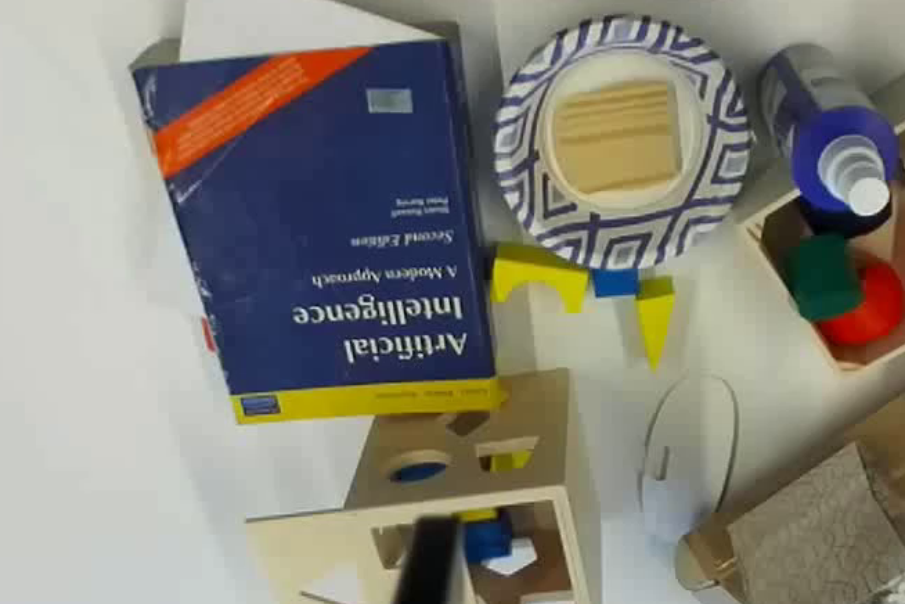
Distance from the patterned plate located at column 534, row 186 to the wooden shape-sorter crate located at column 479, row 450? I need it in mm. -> About 169 mm
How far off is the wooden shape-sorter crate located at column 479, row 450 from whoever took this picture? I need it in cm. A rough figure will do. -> About 65 cm
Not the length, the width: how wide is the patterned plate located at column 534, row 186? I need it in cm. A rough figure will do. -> About 15 cm
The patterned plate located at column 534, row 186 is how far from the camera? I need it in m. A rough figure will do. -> About 0.63 m
